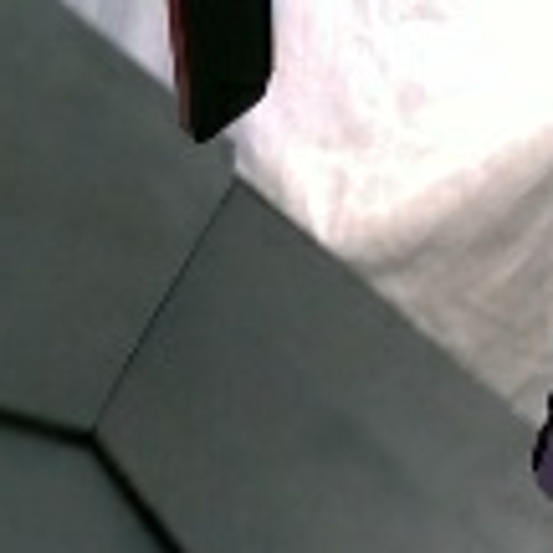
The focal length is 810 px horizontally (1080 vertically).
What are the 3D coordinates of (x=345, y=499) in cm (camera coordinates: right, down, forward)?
(3.8, 9.2, 43.5)

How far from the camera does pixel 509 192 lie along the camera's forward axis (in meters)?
0.585

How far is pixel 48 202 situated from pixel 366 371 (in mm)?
202

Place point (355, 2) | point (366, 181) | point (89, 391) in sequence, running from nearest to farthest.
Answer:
point (89, 391) < point (366, 181) < point (355, 2)

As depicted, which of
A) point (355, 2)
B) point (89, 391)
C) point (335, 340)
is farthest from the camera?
point (355, 2)

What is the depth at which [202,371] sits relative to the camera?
0.501m

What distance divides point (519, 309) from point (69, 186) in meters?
0.317

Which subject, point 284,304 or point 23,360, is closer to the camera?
point 23,360

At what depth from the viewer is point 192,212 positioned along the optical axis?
58.4cm

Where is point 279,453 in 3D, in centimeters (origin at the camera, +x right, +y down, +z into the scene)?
(0.2, 7.7, 45.7)

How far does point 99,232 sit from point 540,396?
1.039 ft

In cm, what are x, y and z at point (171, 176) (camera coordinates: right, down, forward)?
(-7.2, -5.0, 57.4)

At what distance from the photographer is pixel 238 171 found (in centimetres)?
63.6

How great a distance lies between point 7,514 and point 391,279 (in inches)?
13.34

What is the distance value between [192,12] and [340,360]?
1.185 ft

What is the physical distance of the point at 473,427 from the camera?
46.5 centimetres

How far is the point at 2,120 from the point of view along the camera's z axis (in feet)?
1.519

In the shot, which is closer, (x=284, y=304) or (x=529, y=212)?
(x=284, y=304)

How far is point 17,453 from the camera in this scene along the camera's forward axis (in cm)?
42.2

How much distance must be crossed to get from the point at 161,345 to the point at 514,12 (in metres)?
0.330

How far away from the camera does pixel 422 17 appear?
26.05 inches

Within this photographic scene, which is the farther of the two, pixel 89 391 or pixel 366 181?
pixel 366 181

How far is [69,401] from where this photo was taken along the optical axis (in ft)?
1.526
